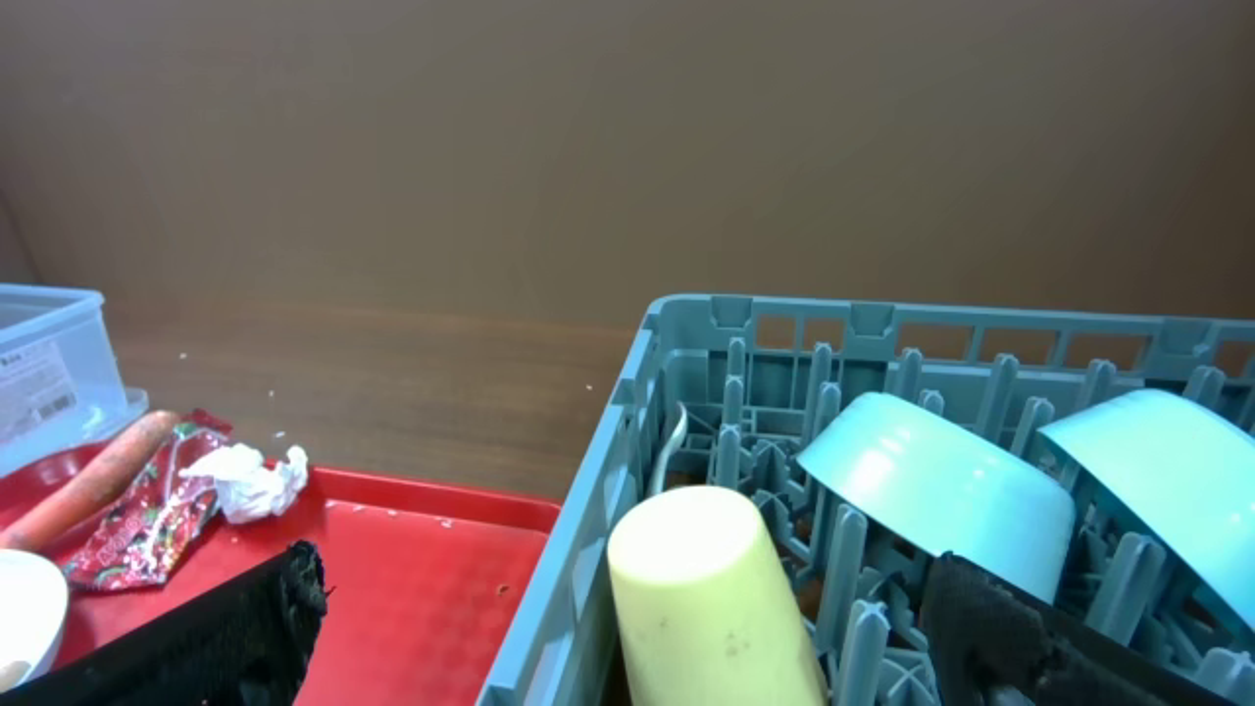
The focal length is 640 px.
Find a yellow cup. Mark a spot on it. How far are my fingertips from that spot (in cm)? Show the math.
Where the fingertips would meet: pixel (620, 584), depth ~ 9.5 cm
Yellow cup: pixel (712, 630), depth ~ 20.6 cm
Ahead = object depth - fingertip depth = 20.6 - 9.5 = 11.1 cm
Right of the fingertips ~ 3.0 cm
Down from the fingertips ~ 5.6 cm
Total distance = sqrt(ahead**2 + right**2 + down**2) = sqrt(11.1**2 + 3.0**2 + 5.6**2) = 12.8 cm
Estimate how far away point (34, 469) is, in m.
0.431
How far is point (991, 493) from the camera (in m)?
0.239
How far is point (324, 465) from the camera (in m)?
0.454
